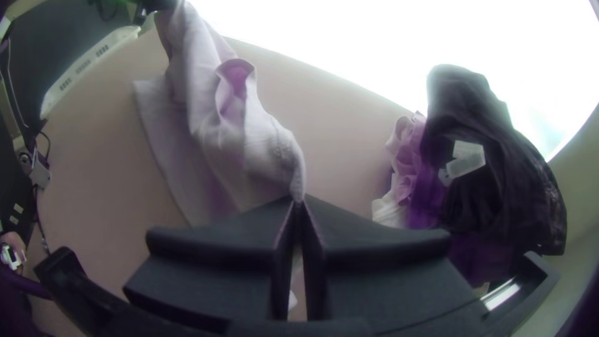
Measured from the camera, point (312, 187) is 13 inches away.
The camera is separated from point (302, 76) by 19 inches.
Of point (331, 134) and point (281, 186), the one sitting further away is point (331, 134).
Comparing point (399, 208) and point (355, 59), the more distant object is point (355, 59).
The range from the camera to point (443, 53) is 16 inches.
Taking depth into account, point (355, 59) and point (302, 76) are 7 inches apart.
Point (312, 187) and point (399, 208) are 5 inches apart.
